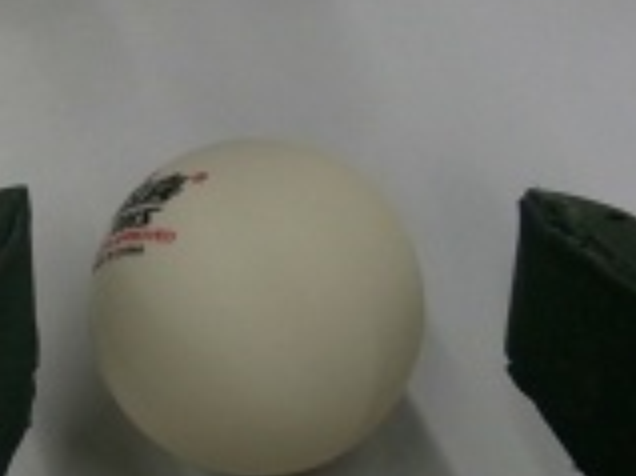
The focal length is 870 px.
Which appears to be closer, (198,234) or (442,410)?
(198,234)

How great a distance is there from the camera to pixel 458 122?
5.78 inches

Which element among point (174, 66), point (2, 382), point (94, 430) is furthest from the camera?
point (174, 66)

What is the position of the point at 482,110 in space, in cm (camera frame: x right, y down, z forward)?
(2.7, -2.1, 14.9)

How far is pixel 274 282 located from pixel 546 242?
2.8 cm

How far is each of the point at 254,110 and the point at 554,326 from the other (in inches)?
2.59

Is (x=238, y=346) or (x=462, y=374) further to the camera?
(x=462, y=374)

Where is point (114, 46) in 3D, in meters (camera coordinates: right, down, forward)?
(-0.034, -0.032, 0.140)

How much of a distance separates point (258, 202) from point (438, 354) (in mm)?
49

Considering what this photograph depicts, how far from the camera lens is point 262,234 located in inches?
3.52

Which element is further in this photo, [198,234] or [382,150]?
[382,150]

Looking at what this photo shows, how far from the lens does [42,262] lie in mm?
122

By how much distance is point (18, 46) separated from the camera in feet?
0.45

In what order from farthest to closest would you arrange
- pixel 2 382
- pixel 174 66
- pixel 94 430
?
1. pixel 174 66
2. pixel 94 430
3. pixel 2 382

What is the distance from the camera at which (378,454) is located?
12.1 cm

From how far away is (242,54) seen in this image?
0.472 feet

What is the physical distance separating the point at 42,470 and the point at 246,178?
0.162ft

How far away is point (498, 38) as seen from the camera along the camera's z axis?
0.16 meters

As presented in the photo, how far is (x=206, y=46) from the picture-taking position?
0.470 feet

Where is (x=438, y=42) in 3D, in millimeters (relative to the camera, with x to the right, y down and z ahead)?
(20, -34, 153)

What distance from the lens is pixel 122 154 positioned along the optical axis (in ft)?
0.43

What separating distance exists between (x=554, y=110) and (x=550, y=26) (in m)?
0.02

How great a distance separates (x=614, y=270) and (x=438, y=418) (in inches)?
1.92
